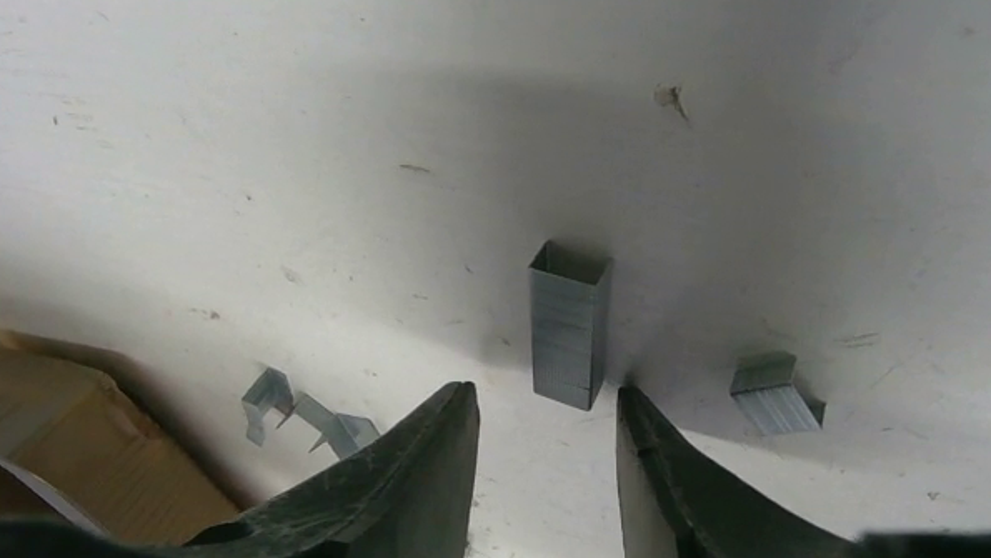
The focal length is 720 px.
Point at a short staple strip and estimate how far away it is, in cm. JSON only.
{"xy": [568, 325], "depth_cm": 13.1}
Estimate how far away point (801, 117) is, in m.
0.094
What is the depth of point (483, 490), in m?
0.207
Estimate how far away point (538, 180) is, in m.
0.119
